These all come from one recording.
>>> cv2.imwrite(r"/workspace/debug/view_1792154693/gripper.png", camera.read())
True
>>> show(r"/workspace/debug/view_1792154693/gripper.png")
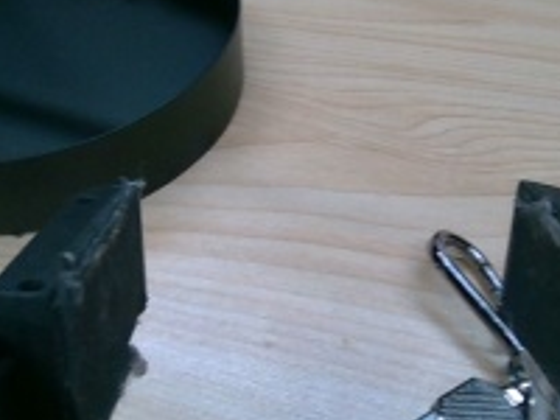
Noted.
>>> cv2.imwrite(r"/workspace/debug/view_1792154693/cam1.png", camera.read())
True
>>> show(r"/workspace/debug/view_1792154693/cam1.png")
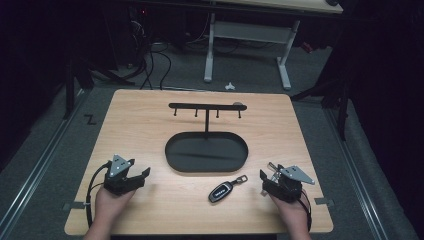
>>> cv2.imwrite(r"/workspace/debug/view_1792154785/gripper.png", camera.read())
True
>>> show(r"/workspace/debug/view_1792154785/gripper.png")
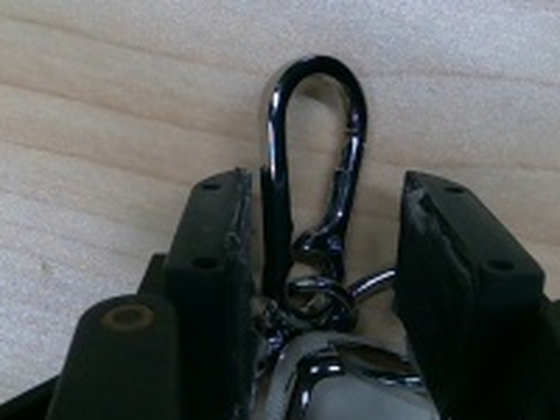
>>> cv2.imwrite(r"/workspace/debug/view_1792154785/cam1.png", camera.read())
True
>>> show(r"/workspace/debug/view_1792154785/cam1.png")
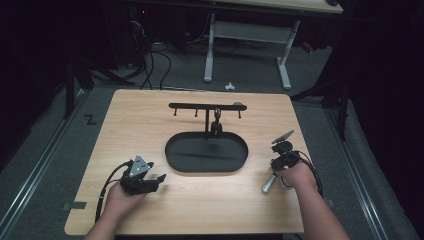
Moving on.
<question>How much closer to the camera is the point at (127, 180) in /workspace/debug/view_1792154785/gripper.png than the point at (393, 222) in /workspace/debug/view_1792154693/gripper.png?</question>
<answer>7.7 centimetres</answer>
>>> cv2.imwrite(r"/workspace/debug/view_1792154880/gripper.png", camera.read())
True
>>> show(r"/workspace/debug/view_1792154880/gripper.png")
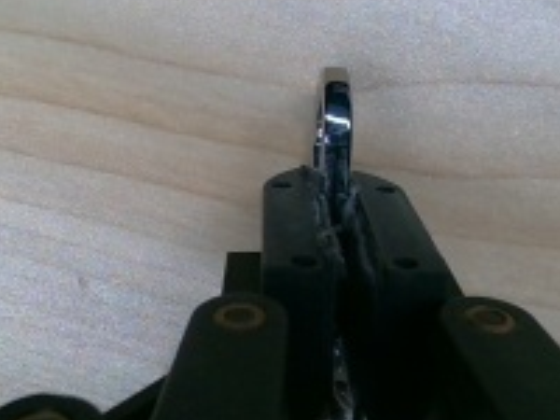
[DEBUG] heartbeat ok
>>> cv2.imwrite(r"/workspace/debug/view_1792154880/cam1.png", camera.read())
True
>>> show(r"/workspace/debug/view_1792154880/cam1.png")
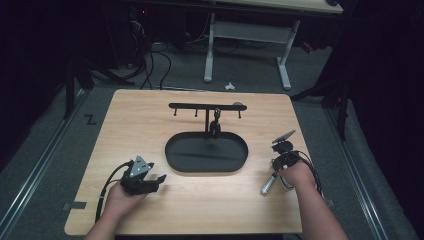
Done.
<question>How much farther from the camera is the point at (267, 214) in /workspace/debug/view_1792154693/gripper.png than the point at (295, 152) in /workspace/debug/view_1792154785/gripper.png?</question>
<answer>7.7 centimetres</answer>
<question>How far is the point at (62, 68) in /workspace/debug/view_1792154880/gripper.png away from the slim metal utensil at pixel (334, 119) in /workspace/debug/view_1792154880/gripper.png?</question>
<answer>about 4.9 centimetres</answer>
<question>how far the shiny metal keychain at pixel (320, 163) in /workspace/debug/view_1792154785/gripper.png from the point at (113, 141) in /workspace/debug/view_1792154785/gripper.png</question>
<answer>about 3.7 centimetres</answer>
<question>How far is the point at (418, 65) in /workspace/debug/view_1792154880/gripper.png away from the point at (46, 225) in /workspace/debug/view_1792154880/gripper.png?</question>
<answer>about 7.2 centimetres</answer>
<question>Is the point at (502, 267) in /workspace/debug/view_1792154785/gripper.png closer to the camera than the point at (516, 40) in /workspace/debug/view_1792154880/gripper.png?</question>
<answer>yes</answer>
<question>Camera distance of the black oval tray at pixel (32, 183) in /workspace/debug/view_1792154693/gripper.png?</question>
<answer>about 16.7 centimetres</answer>
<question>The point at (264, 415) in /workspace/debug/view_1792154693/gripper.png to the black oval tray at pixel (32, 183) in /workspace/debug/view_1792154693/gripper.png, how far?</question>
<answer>about 8.9 centimetres</answer>
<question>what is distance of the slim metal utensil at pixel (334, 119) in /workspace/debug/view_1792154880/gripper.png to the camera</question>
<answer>about 9.4 centimetres</answer>
